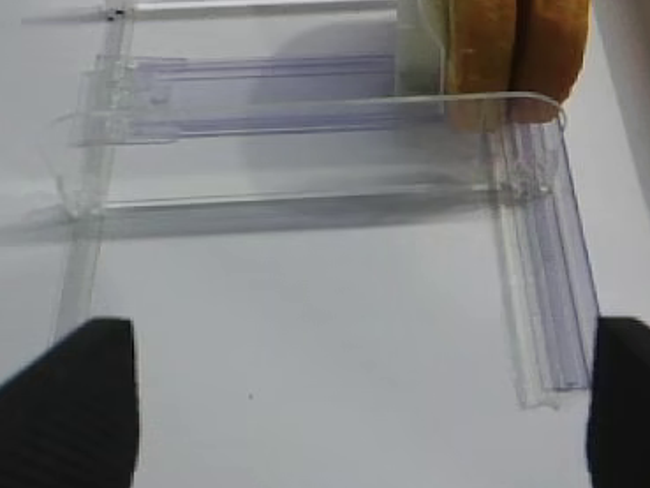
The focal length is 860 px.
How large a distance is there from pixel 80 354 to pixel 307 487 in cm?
18.3

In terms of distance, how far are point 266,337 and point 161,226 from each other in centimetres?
6.2

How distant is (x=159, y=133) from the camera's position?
0.349 metres

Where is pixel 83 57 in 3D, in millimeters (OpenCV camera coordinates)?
(-104, -80, 372)

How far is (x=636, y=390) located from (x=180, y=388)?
213mm

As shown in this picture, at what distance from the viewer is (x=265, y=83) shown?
0.359m

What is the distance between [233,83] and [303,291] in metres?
0.103

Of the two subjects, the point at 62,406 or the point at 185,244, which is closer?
the point at 62,406

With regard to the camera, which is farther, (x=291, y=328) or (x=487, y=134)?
(x=487, y=134)

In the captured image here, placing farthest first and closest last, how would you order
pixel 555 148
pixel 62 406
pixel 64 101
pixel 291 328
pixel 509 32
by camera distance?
1. pixel 64 101
2. pixel 555 148
3. pixel 291 328
4. pixel 509 32
5. pixel 62 406

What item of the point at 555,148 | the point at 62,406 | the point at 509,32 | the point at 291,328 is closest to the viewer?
the point at 62,406

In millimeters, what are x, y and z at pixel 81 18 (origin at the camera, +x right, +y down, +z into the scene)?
(-108, -100, 383)

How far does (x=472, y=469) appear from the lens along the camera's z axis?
27.5 centimetres

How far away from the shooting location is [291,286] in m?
0.311

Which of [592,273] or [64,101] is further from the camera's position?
[64,101]

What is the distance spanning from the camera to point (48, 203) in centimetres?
33.5

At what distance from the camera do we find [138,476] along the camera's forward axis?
280 mm

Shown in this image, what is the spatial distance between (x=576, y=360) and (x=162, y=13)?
0.757 feet

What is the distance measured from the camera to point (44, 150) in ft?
1.139

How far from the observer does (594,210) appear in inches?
12.55

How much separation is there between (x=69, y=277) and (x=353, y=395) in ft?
0.368

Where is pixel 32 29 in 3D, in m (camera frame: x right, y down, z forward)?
(-0.129, -0.095, 0.382)

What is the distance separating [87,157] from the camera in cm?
34.4
